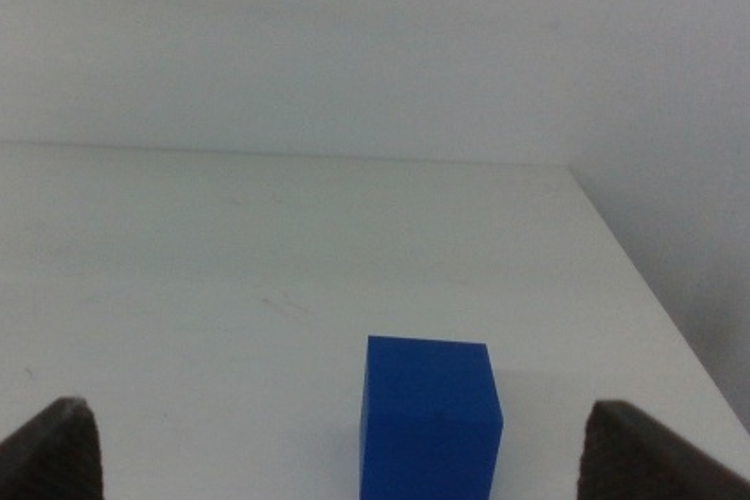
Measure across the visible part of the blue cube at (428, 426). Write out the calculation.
Real size ≈ 5.0 cm
Opposite edges: (362, 422), (501, 432)
Apparent size = √((501 - 362)² + (432 - 422)²) = 139 px
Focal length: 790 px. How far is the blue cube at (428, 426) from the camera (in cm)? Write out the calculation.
Depth = focal length × real size / apparent size = 790 × 5.0 / 139 = 28.4 cm
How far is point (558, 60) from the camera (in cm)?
61.2
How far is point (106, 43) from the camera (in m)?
0.614
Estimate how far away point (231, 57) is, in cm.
61.6
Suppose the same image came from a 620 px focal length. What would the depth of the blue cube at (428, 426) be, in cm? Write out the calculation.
Depth = focal length × real size / apparent size = 620 × 5.0 / 139 = 22.3 cm
